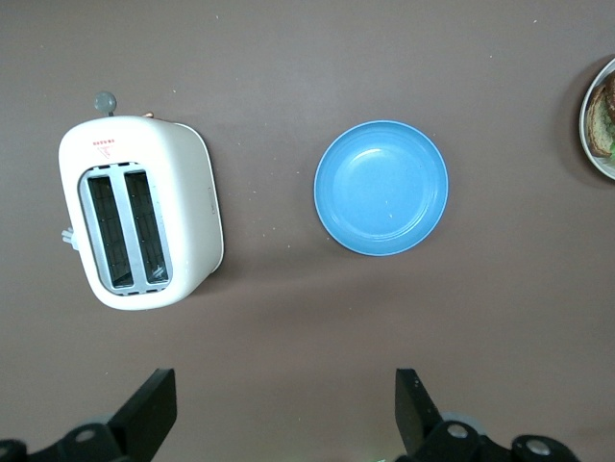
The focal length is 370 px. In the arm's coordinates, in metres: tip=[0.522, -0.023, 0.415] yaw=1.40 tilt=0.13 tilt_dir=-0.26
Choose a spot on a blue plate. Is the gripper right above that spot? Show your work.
Blue plate: pixel (381, 183)
Going straight down, the gripper lands at: (306, 215)
Gap right in the picture ~ 0.113 m
Gap up in the picture ~ 0.047 m
Picture right, in the arm's axes = (cos(yaw), sin(yaw)) = (cos(1.40), sin(1.40)) = (0.170, 0.985)
Picture up, in the arm's axes = (-sin(yaw), cos(yaw)) = (-0.985, 0.170)
Move = gap right * picture right + gap up * picture up = 0.113 * (0.170, 0.985) + 0.047 * (-0.985, 0.170) = (-0.027, 0.119) m
Target = tip + move = (0.522, -0.023) + (-0.027, 0.119) = (0.495, 0.096) m
Distance to move = sqrt((-0.027)**2 + 0.119**2) = 0.122 m
Lined up (within 0.02 m)? 0.122 >= 0.02, so no
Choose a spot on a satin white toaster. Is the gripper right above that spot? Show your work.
Satin white toaster: pixel (146, 233)
Going straight down, the gripper lands at: (306, 215)
Gap right in the picture ~ -0.190 m
Gap up in the picture ~ 0.006 m (measured in the arm's xy plane; from this camera angle, the point appears below the landing spot)
Picture right, in the arm's axes = (cos(yaw), sin(yaw)) = (cos(1.40), sin(1.40)) = (0.170, 0.985)
Picture up, in the arm's axes = (-sin(yaw), cos(yaw)) = (-0.985, 0.170)
Move = gap right * picture right + gap up * picture up = -0.190 * (0.170, 0.985) + 0.006 * (-0.985, 0.170) = (-0.038, -0.186) m
Target = tip + move = (0.522, -0.023) + (-0.038, -0.186) = (0.484, -0.209) m
Distance to move = sqrt((-0.038)**2 + (-0.186)**2) = 0.190 m
Lined up (within 0.02 m)? 0.190 >= 0.02, so no
